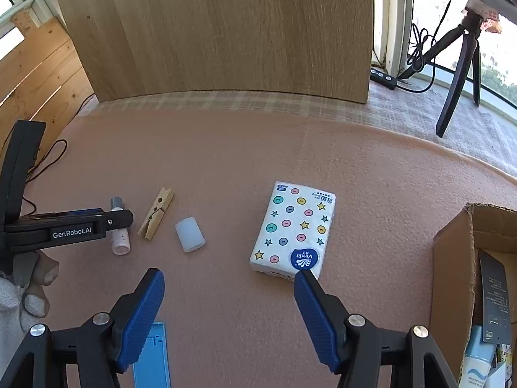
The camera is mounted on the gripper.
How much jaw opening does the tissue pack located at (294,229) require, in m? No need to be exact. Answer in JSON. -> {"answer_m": 0.05}
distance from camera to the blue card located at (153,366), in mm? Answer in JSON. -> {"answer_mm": 169}
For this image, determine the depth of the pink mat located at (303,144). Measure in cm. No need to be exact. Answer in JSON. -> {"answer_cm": 24}
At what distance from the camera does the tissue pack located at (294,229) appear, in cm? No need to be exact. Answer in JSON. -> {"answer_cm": 17}
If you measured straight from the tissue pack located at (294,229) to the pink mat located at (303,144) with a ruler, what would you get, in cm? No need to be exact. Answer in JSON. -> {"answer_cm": 12}
